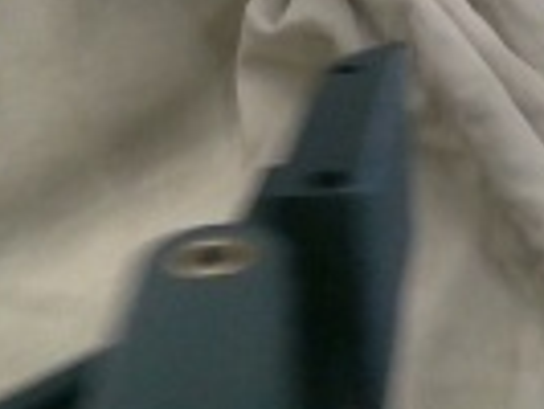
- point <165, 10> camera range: 21.2 centimetres.
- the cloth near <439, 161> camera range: 15.8 centimetres.
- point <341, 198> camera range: 8.2 centimetres.
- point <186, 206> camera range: 19.6 centimetres.
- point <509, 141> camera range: 14.3 centimetres.
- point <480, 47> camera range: 15.9 centimetres.
